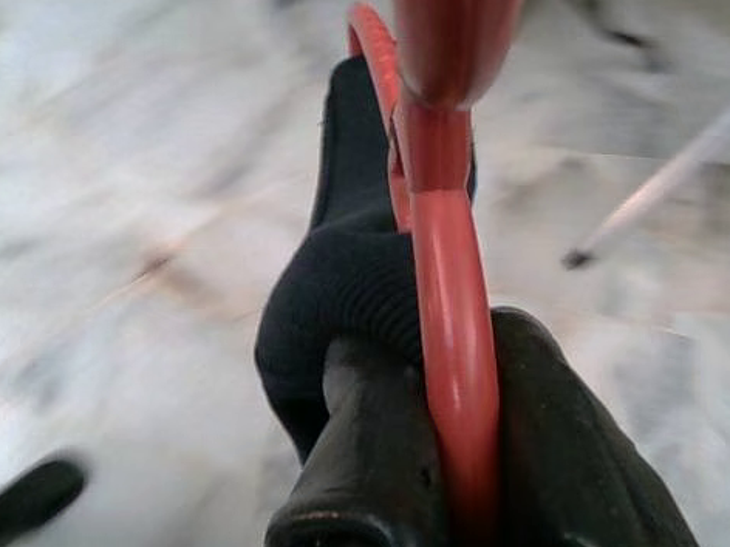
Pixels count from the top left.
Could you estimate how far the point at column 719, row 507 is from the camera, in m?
Roughly 0.842 m.
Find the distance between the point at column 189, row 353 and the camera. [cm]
Roughly 88.4 cm.
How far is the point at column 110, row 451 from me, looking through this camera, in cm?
Roughly 81.3 cm.
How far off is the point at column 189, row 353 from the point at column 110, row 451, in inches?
Roughly 6.5 in.
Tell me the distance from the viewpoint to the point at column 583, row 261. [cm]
Roughly 99.2 cm.
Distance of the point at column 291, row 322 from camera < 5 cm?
No.
